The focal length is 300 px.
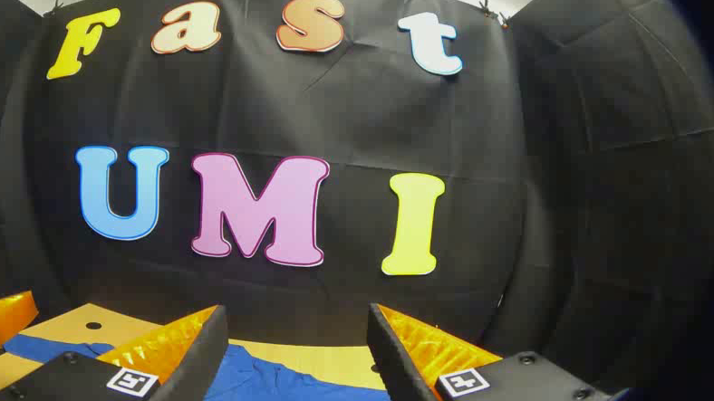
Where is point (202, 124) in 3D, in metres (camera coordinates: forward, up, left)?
(0.671, 0.232, 0.407)

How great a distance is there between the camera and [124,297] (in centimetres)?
63.1

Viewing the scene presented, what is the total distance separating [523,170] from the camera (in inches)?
34.41

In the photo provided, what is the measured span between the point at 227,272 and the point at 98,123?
65.6cm

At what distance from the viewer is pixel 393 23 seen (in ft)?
2.54

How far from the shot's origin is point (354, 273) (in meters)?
0.77

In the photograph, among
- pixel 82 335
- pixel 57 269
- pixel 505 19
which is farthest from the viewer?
pixel 505 19

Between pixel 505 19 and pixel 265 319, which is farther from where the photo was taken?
pixel 505 19

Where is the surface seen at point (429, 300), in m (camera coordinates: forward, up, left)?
(0.821, -0.340, -0.233)

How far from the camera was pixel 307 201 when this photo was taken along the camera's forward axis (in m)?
0.73

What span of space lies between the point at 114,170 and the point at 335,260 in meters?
0.70

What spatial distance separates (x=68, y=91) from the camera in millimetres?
530

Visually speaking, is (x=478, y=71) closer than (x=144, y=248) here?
No

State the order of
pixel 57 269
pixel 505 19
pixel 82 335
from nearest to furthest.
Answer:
1. pixel 82 335
2. pixel 57 269
3. pixel 505 19

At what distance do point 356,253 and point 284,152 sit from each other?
35.3 cm

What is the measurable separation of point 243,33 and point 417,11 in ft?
1.97

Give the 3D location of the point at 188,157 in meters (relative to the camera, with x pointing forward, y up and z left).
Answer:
(0.667, 0.129, 0.444)

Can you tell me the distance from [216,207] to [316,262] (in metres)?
0.31

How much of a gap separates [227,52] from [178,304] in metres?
0.86

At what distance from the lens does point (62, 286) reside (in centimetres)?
56.0

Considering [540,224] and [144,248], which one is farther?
[540,224]

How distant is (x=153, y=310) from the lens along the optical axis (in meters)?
0.66

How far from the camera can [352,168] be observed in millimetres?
751
